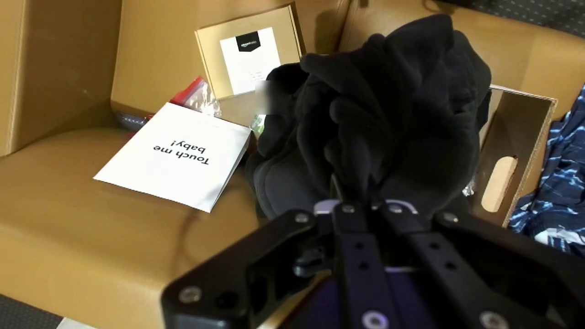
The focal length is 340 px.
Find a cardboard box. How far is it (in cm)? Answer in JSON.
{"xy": [249, 55], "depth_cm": 78.7}
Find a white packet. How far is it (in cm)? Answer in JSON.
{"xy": [173, 157], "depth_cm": 72.6}
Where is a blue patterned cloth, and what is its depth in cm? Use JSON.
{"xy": [553, 183], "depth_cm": 77.3}
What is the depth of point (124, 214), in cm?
60.4
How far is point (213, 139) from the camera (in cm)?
80.2
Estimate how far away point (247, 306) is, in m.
0.09
